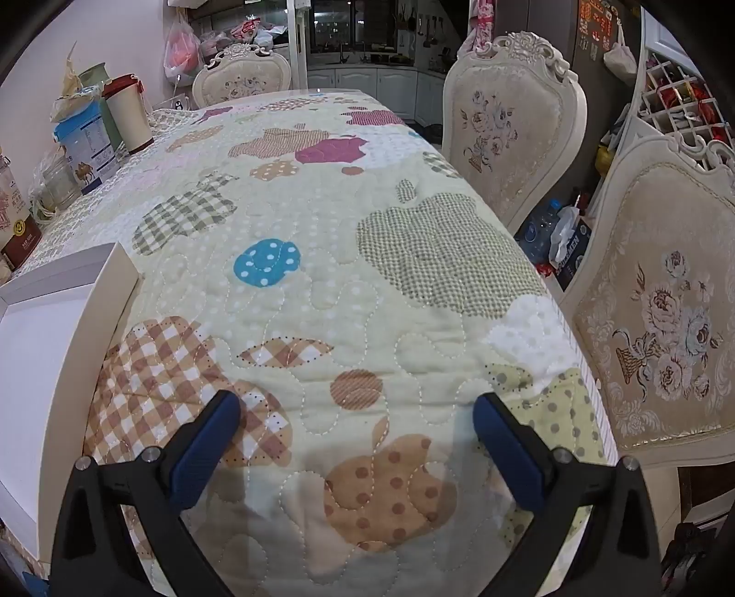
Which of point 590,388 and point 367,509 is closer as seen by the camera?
point 367,509

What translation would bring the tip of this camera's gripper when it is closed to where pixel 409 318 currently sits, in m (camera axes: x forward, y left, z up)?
(0.007, -0.026, 0.034)

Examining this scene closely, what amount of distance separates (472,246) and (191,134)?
539mm

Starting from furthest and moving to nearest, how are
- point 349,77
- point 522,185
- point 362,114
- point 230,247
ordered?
point 349,77, point 522,185, point 362,114, point 230,247

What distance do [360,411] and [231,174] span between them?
260 mm

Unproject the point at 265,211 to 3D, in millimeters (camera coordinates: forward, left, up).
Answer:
(196, 68, 78)

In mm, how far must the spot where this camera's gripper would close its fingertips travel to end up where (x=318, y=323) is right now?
38

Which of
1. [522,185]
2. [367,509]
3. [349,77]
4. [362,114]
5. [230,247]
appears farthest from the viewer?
[349,77]

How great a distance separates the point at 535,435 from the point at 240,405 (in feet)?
0.377

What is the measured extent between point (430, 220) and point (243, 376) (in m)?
0.154

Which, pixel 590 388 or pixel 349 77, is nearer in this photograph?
pixel 590 388

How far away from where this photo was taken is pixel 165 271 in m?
0.160

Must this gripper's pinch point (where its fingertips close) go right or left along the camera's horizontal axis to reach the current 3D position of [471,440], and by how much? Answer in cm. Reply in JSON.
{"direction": "right", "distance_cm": 4.7}

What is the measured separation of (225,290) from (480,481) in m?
0.159

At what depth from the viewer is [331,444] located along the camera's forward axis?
10.1 cm

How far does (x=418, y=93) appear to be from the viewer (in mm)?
2280

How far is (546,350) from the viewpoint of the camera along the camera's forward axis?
12.2 cm

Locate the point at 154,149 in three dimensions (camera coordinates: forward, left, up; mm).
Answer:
(373, 390, 320)

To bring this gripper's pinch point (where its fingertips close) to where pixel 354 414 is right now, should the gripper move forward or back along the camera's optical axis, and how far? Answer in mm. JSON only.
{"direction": "back", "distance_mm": 20}

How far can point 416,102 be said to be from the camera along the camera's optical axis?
2.406 metres

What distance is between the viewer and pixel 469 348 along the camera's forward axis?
0.125 metres

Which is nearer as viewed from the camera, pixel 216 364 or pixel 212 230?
pixel 216 364

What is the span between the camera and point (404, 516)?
0.274 ft

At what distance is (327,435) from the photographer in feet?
0.340

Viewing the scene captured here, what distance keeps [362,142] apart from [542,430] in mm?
318

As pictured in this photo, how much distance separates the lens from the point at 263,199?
20.7 centimetres

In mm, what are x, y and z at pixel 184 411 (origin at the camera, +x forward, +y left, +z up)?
(107, 78, -45)
